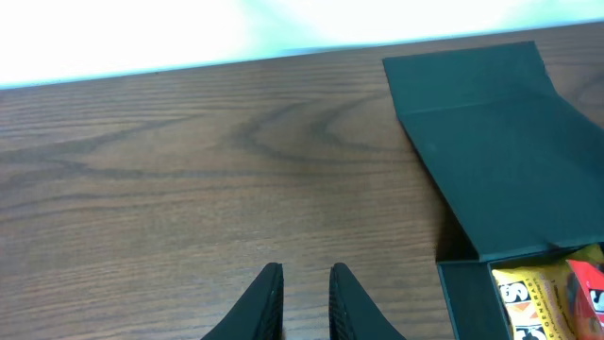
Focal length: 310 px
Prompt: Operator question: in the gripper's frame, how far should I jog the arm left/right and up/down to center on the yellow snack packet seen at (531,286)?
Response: Move the gripper 184 millimeters right and 119 millimeters down.

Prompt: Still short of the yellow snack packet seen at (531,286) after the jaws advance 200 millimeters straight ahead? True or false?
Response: False

